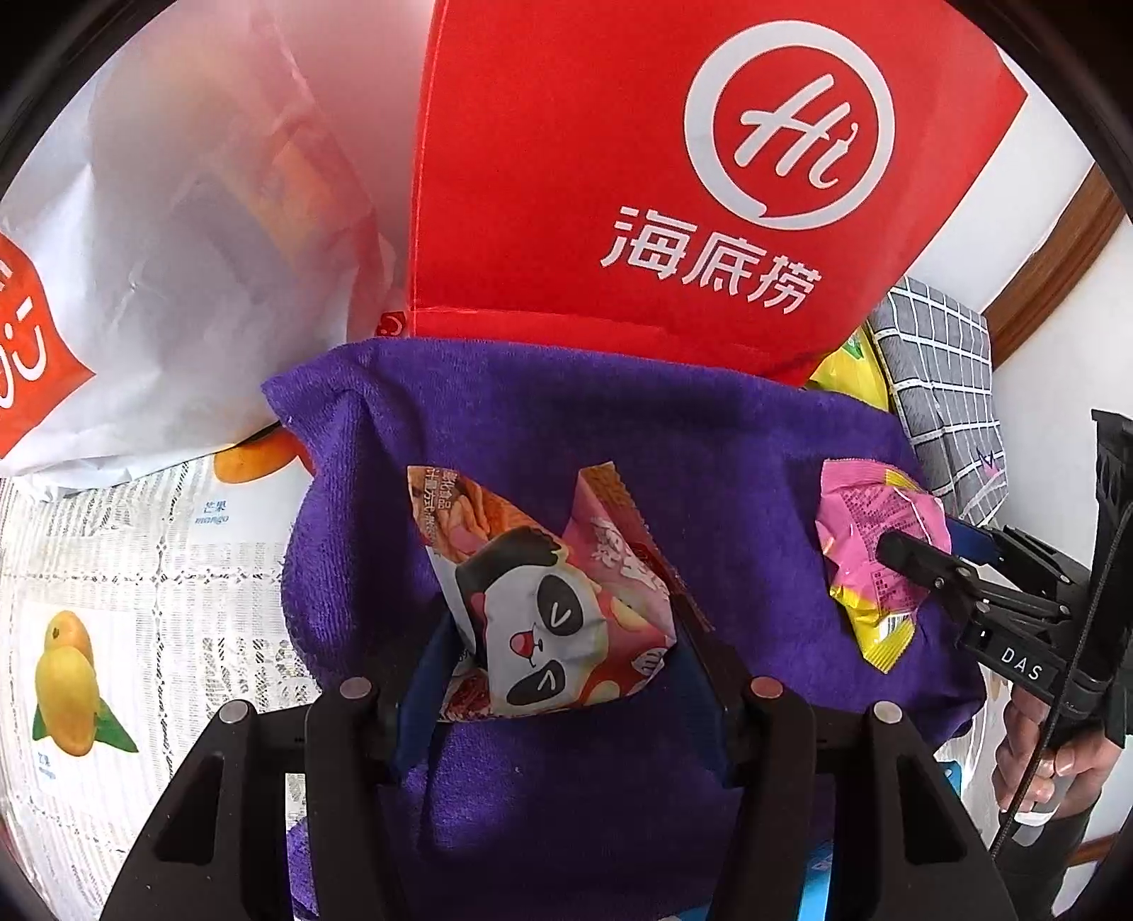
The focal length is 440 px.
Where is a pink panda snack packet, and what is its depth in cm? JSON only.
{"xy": [564, 621], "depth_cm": 9.6}
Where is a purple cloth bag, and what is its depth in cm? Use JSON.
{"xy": [580, 813], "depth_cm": 12.0}
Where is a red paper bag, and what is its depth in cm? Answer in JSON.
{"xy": [698, 183], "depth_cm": 10.9}
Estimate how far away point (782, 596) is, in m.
0.182
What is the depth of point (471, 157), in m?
0.095
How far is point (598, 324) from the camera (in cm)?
16.7
